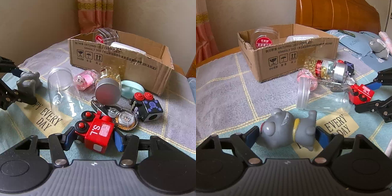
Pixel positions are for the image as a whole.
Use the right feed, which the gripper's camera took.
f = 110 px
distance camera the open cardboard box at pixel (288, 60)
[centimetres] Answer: 23.6
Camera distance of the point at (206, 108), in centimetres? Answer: 17.2
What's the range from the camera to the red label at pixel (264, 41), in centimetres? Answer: 24.7
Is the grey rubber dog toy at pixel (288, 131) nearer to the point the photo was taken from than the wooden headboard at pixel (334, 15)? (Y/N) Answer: Y
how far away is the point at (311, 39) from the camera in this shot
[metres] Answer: 0.230
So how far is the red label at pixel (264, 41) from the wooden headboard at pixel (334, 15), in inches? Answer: 39.5
